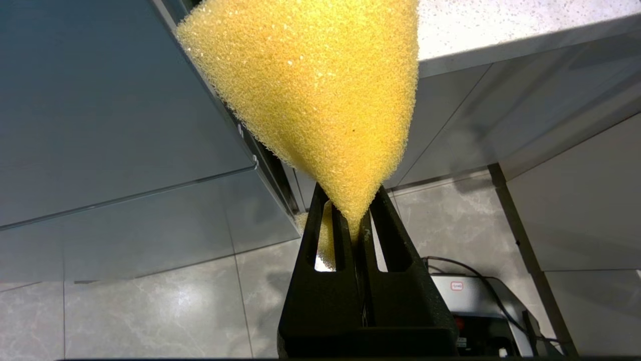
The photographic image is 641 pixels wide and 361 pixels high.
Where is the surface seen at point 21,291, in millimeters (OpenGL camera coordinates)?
(-1018, -358, -1089)

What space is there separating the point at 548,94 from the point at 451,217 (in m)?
0.627

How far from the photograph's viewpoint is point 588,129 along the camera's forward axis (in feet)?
2.303

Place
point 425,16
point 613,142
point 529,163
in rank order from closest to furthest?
point 425,16 → point 613,142 → point 529,163

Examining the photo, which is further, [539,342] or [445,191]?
[445,191]

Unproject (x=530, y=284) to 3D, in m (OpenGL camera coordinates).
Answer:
(0.667, -0.314, -1.026)

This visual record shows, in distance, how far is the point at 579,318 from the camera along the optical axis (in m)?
0.908

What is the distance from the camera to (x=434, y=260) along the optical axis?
3.458 ft

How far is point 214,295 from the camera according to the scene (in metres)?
1.068

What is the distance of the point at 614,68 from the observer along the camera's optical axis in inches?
19.22

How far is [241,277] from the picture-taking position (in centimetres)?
108.7

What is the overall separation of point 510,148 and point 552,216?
257 mm

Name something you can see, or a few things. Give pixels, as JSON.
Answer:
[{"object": "yellow sponge", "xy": [321, 95]}]

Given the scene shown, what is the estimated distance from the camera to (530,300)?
1.010m

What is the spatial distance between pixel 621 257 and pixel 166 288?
4.147 ft

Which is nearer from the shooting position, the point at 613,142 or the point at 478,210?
the point at 613,142

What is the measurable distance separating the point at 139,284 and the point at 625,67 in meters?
1.335

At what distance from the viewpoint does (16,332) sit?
1042 millimetres
